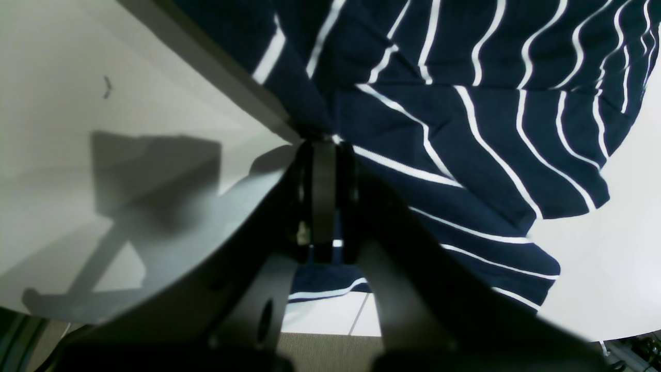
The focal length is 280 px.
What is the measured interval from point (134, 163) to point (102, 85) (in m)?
0.027

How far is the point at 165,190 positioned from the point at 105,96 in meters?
0.037

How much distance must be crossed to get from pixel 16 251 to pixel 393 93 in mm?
155

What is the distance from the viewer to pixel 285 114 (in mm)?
113

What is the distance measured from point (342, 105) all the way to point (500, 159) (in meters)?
0.102

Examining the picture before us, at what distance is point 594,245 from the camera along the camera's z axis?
0.773 ft

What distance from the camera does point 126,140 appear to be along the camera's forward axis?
0.098 meters

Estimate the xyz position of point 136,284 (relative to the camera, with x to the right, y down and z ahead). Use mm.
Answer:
(-79, 40, 115)

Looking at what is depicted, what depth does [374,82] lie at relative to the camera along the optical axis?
0.402 ft

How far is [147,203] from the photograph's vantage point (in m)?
0.108

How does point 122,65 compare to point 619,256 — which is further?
point 619,256

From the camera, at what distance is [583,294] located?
26.1cm

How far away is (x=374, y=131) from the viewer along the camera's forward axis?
13.0cm

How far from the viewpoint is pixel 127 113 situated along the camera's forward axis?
0.314ft

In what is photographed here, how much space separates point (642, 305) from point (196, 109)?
0.504 metres

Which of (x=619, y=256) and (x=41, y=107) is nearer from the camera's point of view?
(x=41, y=107)

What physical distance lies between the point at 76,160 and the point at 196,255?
54 millimetres

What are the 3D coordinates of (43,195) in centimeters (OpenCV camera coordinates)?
(-9.7, 0.3, 9.3)

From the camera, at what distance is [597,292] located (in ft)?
0.888

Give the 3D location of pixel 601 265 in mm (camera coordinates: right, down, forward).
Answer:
(246, 72, 254)
